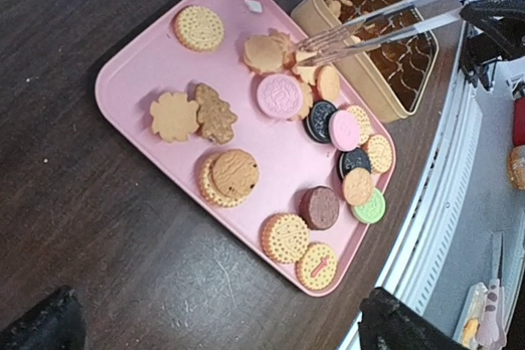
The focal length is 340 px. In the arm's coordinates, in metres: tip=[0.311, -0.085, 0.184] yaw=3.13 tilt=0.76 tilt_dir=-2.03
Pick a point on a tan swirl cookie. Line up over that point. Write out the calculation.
Tan swirl cookie: pixel (215, 116)
Spot straight below the gripper: (136, 252)
Gap right in the image ≈ 0.061 m
Gap up in the image ≈ 0.117 m
Image right, in the arm's axes = (cos(yaw), sin(yaw)) = (cos(3.13), sin(3.13)) = (-1.000, 0.012)
Image up, in the arm's axes = (-sin(yaw), cos(yaw)) = (-0.012, -1.000)
Move = gap right × image right + gap up × image up = 0.061 × (-1.000, 0.012) + 0.117 × (-0.012, -1.000) = (-0.062, -0.116) m
Goal = tip + move = (0.311, -0.085) + (-0.062, -0.116) = (0.249, -0.201) m
Length of the move = √((-0.062)² + (-0.116)²) = 0.132 m
Lined up already (within 0.02 m)? 0.132 ≥ 0.02, so no
